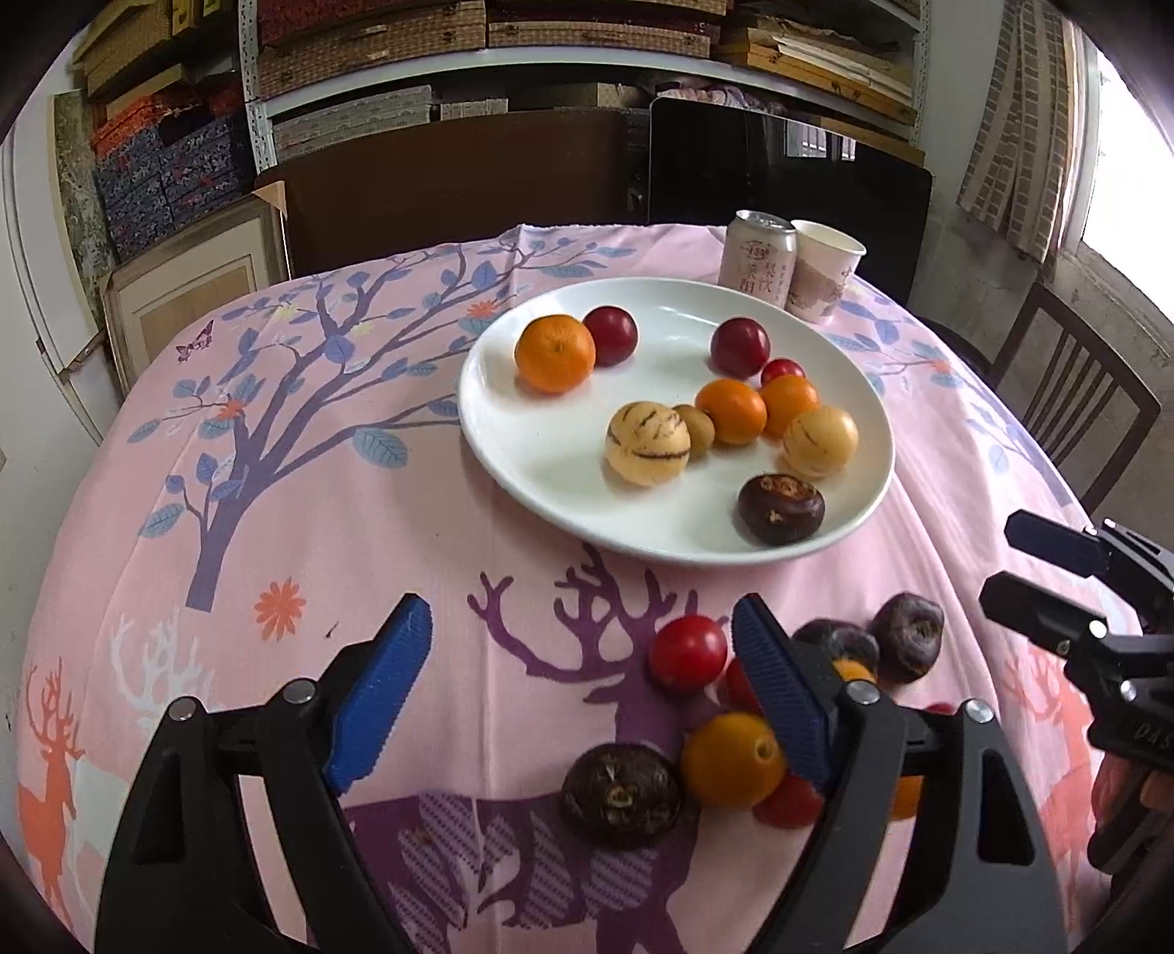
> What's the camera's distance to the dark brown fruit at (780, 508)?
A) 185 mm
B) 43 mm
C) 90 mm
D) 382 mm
A) 185 mm
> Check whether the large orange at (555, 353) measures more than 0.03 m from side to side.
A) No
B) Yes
B) Yes
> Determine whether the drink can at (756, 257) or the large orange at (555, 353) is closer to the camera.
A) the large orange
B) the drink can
A) the large orange
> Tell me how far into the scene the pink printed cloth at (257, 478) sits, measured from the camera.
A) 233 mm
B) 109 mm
A) 233 mm
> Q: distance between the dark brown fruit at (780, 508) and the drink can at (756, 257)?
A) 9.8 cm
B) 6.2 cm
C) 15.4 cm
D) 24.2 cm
D) 24.2 cm
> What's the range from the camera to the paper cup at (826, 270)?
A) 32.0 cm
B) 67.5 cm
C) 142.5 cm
A) 32.0 cm
